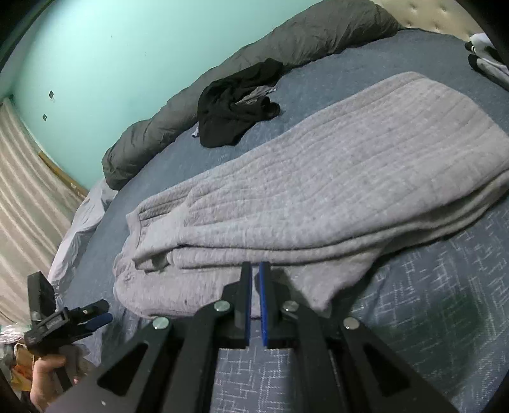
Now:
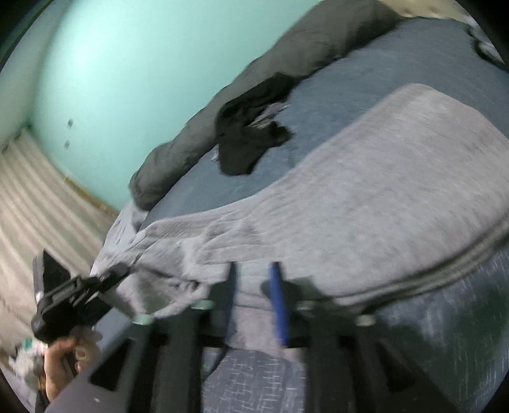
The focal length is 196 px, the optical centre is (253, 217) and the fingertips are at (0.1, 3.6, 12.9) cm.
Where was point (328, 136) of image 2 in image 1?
[326, 106]
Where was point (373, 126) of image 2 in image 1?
[372, 99]
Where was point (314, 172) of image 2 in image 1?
[314, 132]
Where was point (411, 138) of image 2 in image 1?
[410, 111]
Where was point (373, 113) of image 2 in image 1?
[372, 89]
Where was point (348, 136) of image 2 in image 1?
[348, 104]
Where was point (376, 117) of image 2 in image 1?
[375, 92]
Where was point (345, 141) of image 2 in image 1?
[345, 108]
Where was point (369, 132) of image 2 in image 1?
[369, 103]
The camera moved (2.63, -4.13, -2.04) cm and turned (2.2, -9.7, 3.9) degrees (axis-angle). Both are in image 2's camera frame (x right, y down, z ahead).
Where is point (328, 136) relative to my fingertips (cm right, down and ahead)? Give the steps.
Match in image 1: (326, 106)
Lens distortion: too large to triangulate
Depth ≈ 28.6 cm
Right of the camera ≈ 12.3 cm
Down from the camera ≈ -13.4 cm
Offset = (right, down, depth) − fingertips = (12.3, -13.4, 28.6) − (0.1, 3.6, 12.9) = (12.2, -17.0, 15.7) cm
If I closed now, would that point be between the fingertips? no
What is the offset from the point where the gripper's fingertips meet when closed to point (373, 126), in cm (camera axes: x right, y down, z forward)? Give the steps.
Match in image 1: (372, 99)
Lens distortion: too large to triangulate
Depth ≈ 15.5 cm
Right of the camera ≈ 12.1 cm
Down from the camera ≈ -9.2 cm
Offset = (right, down, depth) − fingertips = (12.1, -9.2, 15.5) − (0.1, 3.6, 12.9) = (12.0, -12.8, 2.6) cm
If I closed now, would that point be between the fingertips? no
